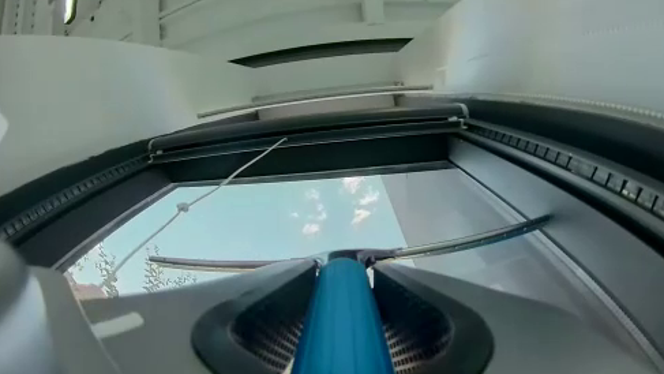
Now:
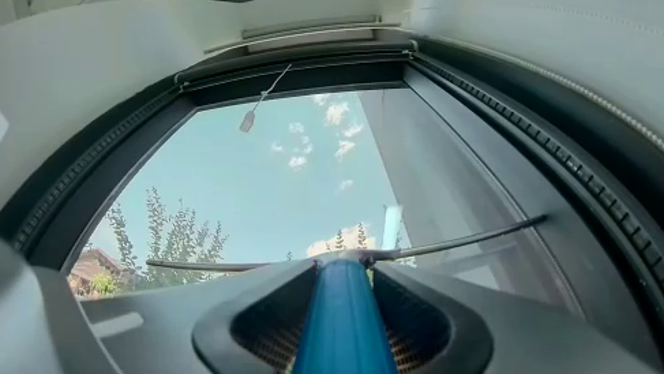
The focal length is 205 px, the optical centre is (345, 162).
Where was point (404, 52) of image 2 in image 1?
[451, 120]
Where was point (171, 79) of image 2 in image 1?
[143, 145]
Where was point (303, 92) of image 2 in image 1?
[306, 176]
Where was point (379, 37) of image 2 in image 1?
[405, 104]
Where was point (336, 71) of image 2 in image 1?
[352, 149]
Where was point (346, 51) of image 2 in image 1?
[368, 119]
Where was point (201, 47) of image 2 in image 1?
[194, 110]
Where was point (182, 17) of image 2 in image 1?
[175, 72]
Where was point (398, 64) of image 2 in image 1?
[443, 138]
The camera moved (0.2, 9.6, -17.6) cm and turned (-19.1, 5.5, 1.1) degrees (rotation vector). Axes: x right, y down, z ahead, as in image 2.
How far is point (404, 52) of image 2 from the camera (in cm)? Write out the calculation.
Same point in image 1: (451, 120)
Lens distortion: too large to triangulate
Depth by eye ~ 49.2 cm
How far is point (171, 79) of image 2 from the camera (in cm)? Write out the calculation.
Same point in image 1: (143, 145)
Lens distortion: too large to triangulate
Depth by eye ~ 47.4 cm
